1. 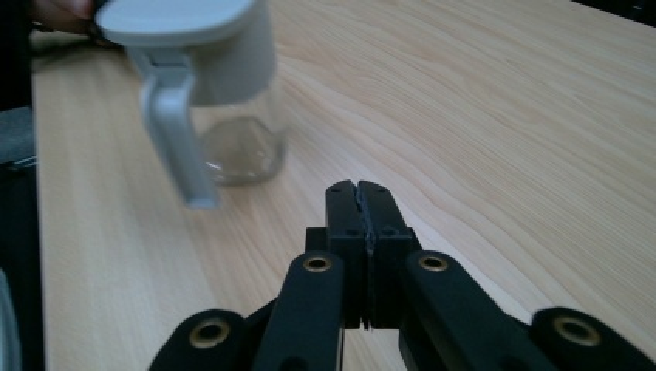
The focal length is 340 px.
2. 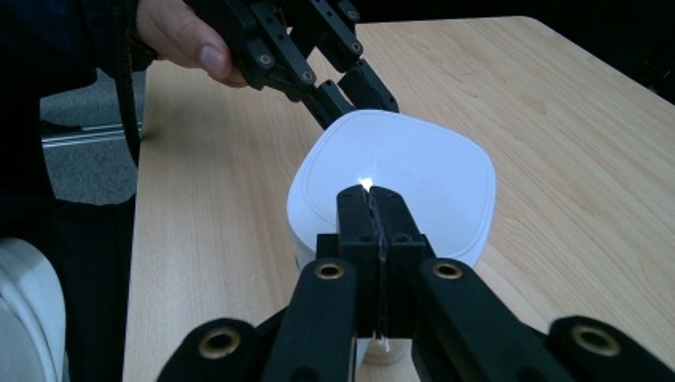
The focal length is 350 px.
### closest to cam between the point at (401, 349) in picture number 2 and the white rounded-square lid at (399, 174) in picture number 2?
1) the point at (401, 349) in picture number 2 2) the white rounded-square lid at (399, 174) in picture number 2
2)

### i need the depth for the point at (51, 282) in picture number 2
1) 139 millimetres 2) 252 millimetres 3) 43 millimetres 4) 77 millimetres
2)

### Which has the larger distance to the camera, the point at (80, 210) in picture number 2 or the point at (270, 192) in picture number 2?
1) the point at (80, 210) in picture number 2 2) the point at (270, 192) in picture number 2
1)

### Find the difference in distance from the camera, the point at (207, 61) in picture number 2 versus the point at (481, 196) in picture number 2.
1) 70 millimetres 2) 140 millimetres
1)

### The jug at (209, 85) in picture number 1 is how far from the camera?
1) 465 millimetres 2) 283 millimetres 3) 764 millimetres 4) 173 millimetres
4)

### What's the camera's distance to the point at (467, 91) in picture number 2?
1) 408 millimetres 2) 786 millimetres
1)

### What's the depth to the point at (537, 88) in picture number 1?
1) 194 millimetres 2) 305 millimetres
2)

